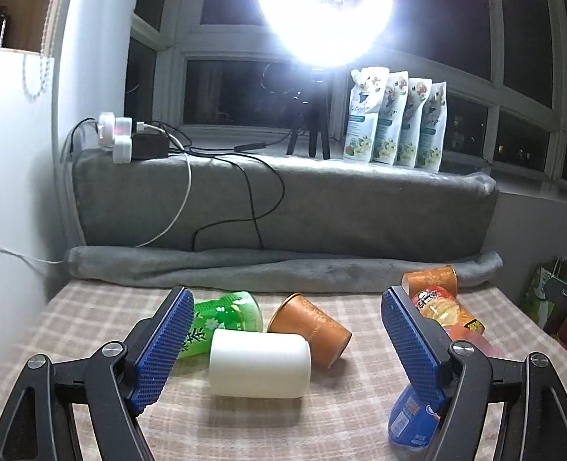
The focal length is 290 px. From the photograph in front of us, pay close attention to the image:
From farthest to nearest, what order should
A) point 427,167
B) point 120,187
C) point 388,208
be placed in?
point 427,167
point 388,208
point 120,187

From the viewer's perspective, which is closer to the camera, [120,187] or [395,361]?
[395,361]

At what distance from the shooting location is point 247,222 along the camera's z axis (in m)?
0.466

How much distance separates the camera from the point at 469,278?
469mm

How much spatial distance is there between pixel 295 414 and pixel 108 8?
32.09 inches

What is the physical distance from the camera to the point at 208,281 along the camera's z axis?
0.445 metres

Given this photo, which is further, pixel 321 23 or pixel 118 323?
pixel 321 23

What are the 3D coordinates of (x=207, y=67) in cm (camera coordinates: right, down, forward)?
(-32.1, -66.7, 104.4)

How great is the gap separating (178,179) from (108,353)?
1.303 feet

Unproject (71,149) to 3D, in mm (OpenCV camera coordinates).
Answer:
(-393, -141, 419)

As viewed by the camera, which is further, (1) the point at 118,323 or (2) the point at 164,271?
(2) the point at 164,271

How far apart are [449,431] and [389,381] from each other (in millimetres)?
300

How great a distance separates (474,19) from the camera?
38.28 inches

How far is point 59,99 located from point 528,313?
4.033 ft

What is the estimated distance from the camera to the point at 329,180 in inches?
17.92

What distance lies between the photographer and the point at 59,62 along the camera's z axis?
0.335 metres

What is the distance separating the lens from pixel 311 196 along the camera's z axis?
461mm

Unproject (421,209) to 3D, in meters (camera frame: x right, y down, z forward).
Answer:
(0.250, -0.035, 0.487)

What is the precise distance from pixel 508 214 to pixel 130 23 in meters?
1.057

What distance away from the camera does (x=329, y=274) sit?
1.512 feet

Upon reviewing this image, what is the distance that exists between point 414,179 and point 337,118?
77.1cm

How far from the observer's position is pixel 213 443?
213 millimetres

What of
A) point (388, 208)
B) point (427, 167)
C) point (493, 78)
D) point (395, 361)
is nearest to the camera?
point (395, 361)
